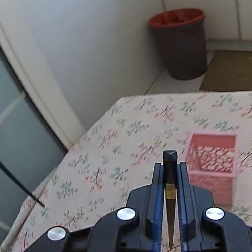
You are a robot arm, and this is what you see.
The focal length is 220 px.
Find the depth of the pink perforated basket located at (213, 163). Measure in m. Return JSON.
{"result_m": 0.329}
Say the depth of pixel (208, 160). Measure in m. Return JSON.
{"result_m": 0.328}
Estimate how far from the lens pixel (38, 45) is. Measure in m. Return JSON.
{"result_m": 0.576}
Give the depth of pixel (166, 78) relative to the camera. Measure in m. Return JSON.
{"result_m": 1.125}
